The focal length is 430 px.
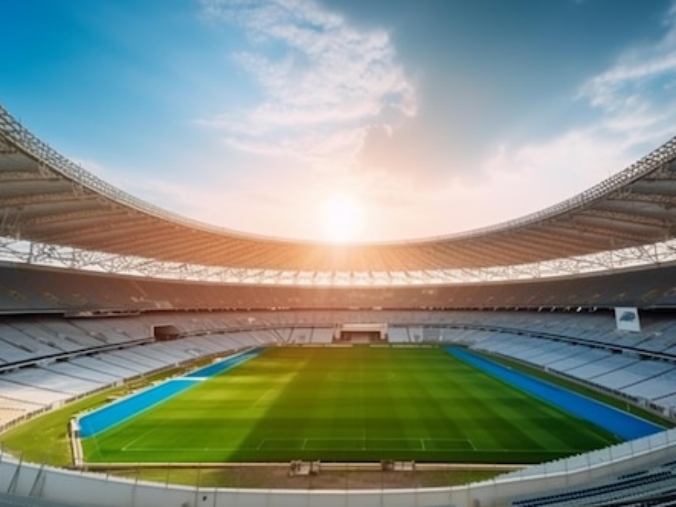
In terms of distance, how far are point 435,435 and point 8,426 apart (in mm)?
21044

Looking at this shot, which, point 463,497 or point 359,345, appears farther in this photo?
point 359,345

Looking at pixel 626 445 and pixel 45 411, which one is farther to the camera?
pixel 45 411

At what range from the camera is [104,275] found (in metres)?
48.9

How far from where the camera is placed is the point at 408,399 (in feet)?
91.5

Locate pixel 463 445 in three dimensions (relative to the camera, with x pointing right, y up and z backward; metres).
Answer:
(5.86, -8.92, -19.07)

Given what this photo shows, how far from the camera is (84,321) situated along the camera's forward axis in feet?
142

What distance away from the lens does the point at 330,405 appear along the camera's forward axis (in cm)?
2690

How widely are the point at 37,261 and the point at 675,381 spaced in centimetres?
4977

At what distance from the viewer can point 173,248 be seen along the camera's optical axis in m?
46.9

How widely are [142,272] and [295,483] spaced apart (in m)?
43.4

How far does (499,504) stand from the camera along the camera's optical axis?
1216cm

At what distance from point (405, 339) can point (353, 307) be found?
12.4 m

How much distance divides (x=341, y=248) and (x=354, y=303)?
65.1 feet

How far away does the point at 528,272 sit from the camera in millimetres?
58041

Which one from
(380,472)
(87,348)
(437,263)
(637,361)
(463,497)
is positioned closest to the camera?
(463,497)

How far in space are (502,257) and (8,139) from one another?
151 ft

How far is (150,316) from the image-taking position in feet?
173

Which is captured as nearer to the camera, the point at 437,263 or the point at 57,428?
the point at 57,428

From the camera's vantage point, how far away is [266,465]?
1770 cm

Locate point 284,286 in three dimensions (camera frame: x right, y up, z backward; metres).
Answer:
(-8.39, -5.43, -70.19)

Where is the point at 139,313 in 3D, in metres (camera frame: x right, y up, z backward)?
(-23.01, -7.16, -52.09)

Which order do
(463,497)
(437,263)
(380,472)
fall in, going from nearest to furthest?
(463,497) → (380,472) → (437,263)
